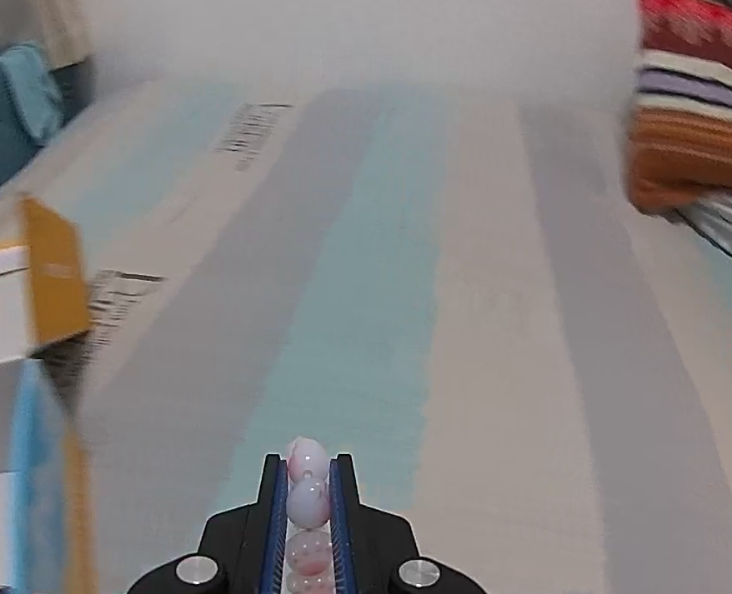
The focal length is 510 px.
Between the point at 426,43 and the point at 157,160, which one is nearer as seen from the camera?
the point at 157,160

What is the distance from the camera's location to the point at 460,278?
1.993 ft

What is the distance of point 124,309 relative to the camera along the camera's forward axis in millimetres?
548

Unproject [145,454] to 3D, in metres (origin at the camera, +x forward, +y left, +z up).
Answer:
(0.386, 0.183, -0.130)

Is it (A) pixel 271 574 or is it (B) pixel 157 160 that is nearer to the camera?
(A) pixel 271 574

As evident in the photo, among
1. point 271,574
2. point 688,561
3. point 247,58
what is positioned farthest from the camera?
point 247,58

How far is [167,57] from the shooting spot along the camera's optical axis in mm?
1112

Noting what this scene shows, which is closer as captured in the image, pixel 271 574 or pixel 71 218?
pixel 271 574

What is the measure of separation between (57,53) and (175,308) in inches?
35.55

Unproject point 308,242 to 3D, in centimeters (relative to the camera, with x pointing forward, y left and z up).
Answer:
(66.2, 7.4, 7.1)

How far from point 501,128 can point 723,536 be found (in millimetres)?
832

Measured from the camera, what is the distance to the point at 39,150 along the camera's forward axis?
101.4 cm

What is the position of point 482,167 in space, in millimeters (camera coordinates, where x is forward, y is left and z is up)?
(850, -201, 224)

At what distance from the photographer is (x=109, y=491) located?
35.3cm

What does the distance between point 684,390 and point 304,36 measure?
1.026 metres

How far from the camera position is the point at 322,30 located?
3.458 ft

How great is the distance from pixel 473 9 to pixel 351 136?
432 mm

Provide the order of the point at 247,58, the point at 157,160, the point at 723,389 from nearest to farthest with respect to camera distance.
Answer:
the point at 723,389
the point at 157,160
the point at 247,58

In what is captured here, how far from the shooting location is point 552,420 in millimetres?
432

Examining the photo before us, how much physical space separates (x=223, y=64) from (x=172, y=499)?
1068mm

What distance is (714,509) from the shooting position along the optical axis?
1.131 feet

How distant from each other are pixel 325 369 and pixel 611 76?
1000 mm

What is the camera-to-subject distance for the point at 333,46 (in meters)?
1.074
